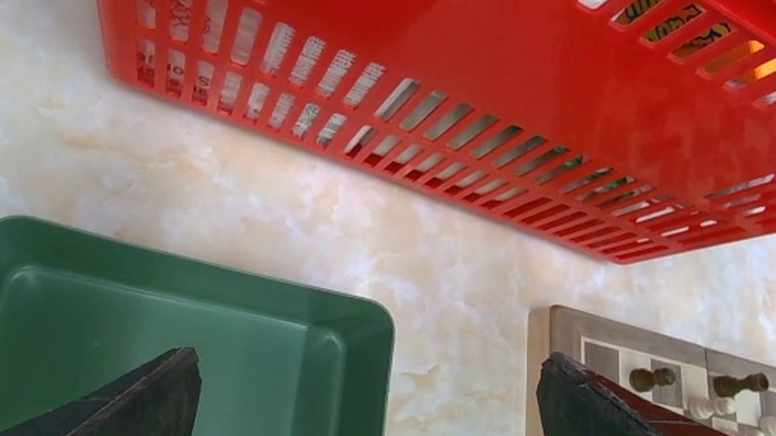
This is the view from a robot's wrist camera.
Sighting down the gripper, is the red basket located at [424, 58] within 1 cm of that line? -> No.
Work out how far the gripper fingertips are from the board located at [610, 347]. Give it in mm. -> About 299 mm.
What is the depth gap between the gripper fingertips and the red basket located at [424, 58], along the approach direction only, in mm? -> About 160 mm.
